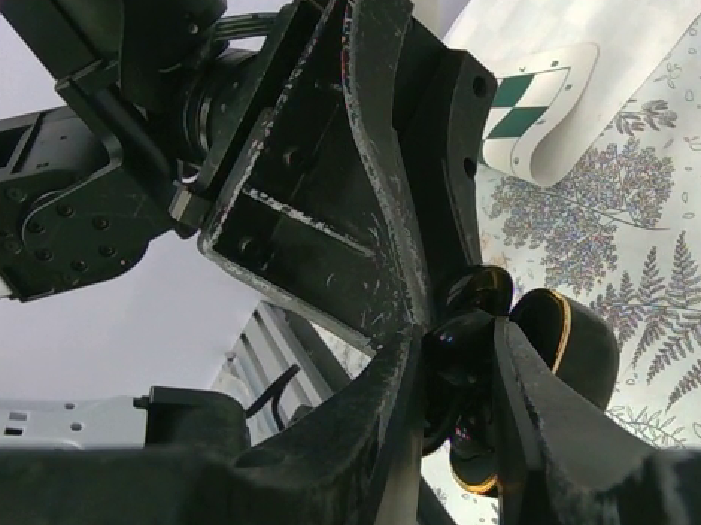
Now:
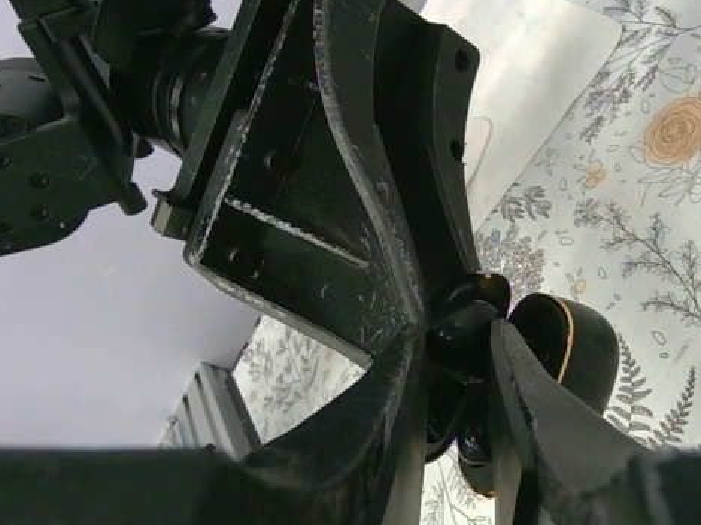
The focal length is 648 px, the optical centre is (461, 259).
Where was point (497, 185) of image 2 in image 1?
[611, 102]
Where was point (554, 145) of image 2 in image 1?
[675, 60]
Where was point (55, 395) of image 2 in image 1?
[119, 325]
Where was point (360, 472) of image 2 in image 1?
on the gripper
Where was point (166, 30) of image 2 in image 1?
moved
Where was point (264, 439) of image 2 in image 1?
[346, 362]
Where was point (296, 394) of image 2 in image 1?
hidden
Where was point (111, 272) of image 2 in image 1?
hidden
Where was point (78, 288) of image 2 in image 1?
hidden
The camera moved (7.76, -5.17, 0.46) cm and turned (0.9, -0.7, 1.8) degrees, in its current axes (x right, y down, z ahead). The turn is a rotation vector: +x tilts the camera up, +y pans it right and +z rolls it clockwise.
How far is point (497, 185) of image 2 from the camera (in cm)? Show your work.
Match in image 1: (611, 102)
Lens distortion: small
Corrected for the turn = (611, 102) rotated by (-0.9, 0.7, -1.8) degrees = (614, 108)
Disparity in x = 614 − 497 = 117 px
Pixels from centre = 614 − 461 = 153 px
Depth = (focal length × move right − pixels from centre × move ahead) ÷ disparity = (648 × 7.76 − 153 × 0.46) ÷ 117 = (5028.48 − 70.38) ÷ 117 = 4958.1 ÷ 117 = 42.4 cm
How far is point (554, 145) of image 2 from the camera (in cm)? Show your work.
Match in image 1: (675, 60)
Lens distortion: small
Corrected for the turn = (675, 60) rotated by (-0.9, 0.7, -1.8) degrees = (677, 64)
Disparity in x = 677 − 554 = 123 px
Pixels from centre = 677 − 461 = 216 px
Depth = (focal length × move right − pixels from centre × move ahead) ÷ disparity = (648 × 7.76 − 216 × 0.46) ÷ 123 = (5028.48 − 99.36) ÷ 123 = 4929.12 ÷ 123 = 40.1 cm
